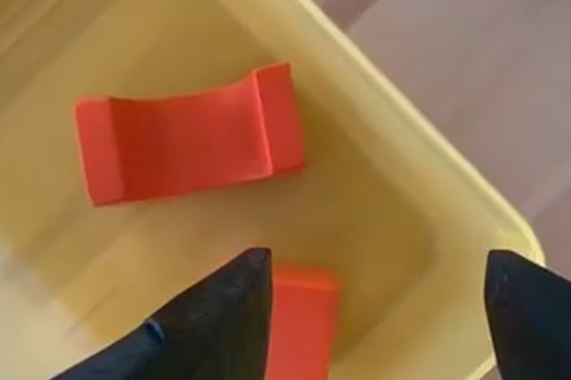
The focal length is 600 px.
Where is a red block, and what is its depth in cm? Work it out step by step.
Location: (186, 144)
Endpoints: (80, 157), (297, 116)
Span in pixels = sqrt((297 - 80)^2 + (157 - 116)^2) = 221 px
Real span ≈ 6.0 cm
Distance from the camera = focal length * real span / span in pixels = 600 * 6.0 / 221 = 16.3 cm
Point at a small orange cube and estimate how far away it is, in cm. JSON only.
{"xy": [303, 318], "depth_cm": 16.2}
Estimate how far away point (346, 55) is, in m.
0.132
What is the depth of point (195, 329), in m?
0.073
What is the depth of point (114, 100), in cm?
16.2
